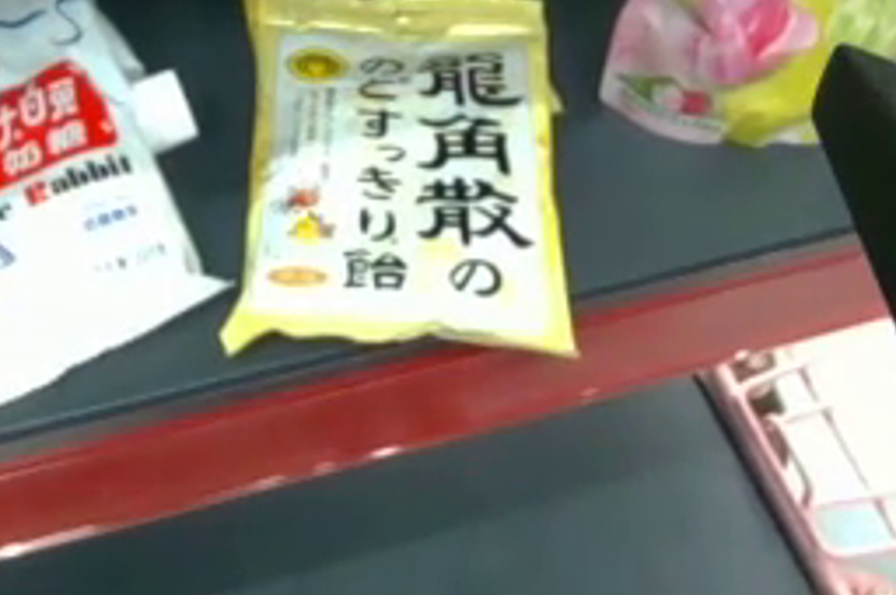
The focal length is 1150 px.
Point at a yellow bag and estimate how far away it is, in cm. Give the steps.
Pixel: (404, 236)
Endpoints: (253, 173), (551, 173)
Apparent size = 551 − 253 = 298 px
True size ≈ 12.2 cm
Distance from the camera = focal length × true size ÷ apparent size = 1150 × 12.2 ÷ 298 = 47.1 cm
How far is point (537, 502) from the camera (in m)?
0.814
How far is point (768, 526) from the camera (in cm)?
80.3
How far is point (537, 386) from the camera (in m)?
0.458
